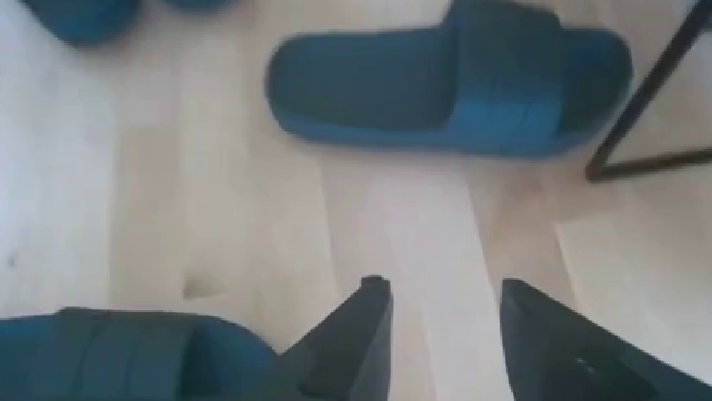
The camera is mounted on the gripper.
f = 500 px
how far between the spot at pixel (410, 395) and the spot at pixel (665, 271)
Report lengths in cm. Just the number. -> 17.3
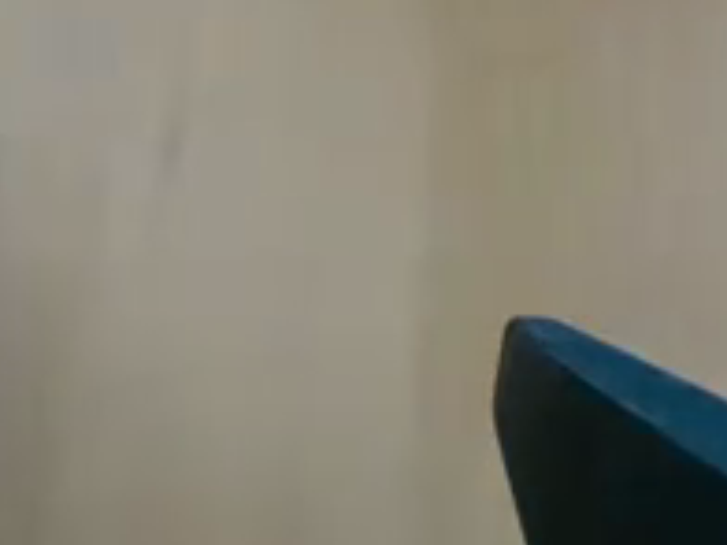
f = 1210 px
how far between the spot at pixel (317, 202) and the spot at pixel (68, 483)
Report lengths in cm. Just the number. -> 5.1
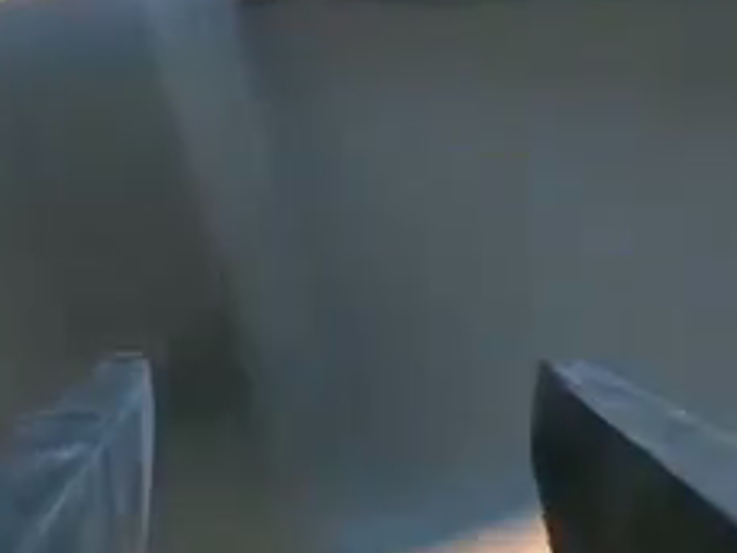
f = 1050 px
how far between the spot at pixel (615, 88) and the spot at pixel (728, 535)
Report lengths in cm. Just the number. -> 11.8
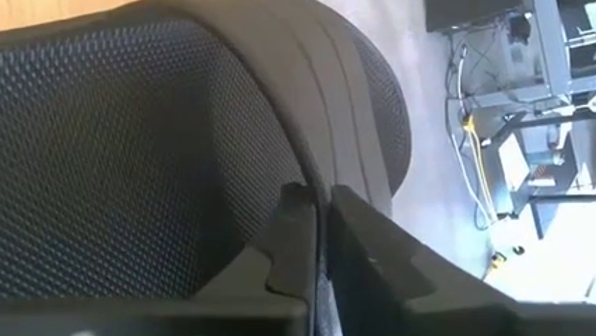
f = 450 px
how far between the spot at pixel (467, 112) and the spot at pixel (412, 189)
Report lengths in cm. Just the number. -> 79.0
